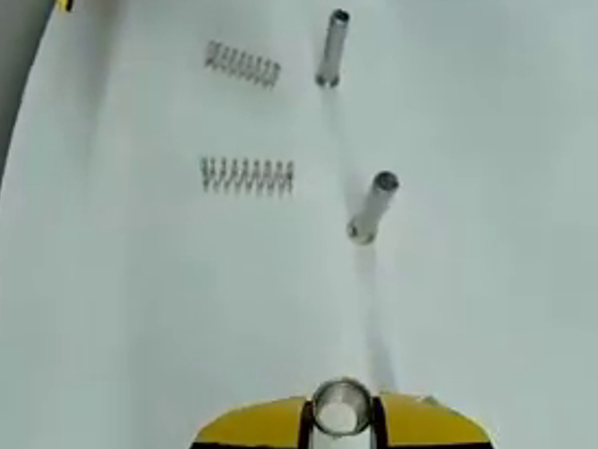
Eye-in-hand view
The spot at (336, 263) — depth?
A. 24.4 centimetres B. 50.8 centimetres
A
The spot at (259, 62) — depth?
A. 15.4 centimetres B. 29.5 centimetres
B
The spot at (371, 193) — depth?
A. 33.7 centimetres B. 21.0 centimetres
B
